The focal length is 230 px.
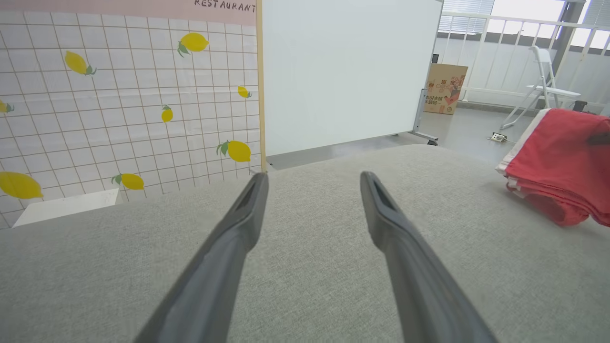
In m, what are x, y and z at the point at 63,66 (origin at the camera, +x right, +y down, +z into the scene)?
(-0.574, -0.228, 0.526)

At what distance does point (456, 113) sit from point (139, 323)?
2748 millimetres

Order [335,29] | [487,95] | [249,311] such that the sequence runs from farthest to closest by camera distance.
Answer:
[487,95]
[335,29]
[249,311]

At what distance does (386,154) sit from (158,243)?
41.3 centimetres

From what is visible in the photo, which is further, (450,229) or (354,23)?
(354,23)

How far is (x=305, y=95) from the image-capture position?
1.058 m

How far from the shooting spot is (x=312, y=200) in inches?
11.67

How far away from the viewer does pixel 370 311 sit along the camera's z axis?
0.167m

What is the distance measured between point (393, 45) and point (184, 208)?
4.229 ft

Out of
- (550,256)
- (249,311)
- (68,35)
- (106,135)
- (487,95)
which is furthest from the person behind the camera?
(487,95)

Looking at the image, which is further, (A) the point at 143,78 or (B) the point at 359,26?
(B) the point at 359,26

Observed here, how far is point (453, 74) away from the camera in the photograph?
202.0 centimetres

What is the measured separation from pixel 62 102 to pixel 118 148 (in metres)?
0.164

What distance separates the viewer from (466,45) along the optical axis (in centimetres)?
244.7

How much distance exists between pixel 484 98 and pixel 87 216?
10.757ft

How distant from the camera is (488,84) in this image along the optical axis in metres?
2.490

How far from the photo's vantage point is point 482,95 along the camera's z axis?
8.269ft

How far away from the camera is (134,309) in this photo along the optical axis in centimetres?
15.6

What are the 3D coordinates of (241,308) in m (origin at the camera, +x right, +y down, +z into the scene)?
(-0.045, 0.105, 0.164)

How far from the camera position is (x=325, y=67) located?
3.450 ft

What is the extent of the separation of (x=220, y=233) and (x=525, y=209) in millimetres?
406

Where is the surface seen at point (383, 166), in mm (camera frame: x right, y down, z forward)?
(140, 8, 409)

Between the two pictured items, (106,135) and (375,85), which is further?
(375,85)
